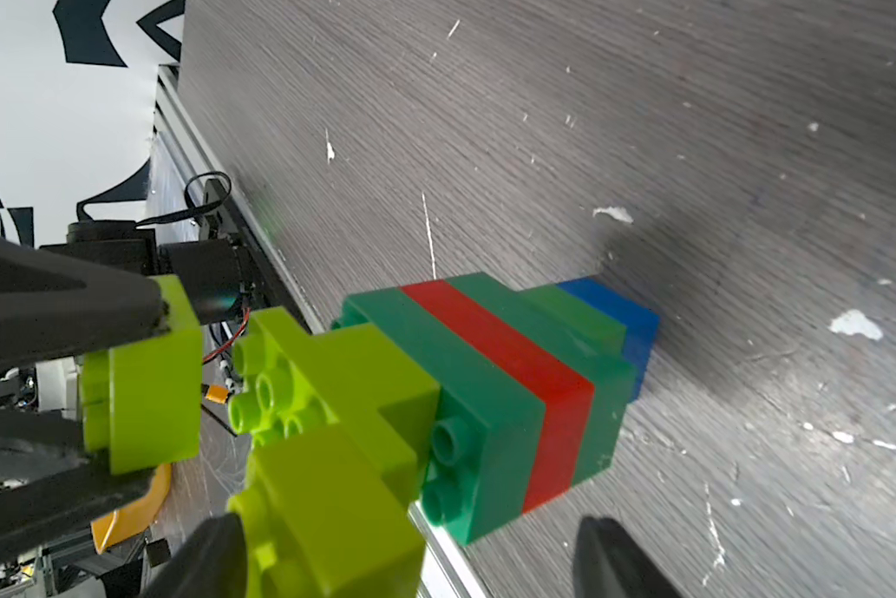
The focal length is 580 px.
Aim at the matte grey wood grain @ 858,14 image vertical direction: up
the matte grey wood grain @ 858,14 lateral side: right
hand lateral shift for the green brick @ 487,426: 1.4 centimeters right
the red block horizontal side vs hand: right
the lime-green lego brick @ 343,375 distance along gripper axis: 4.9 centimeters
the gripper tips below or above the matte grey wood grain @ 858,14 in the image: below
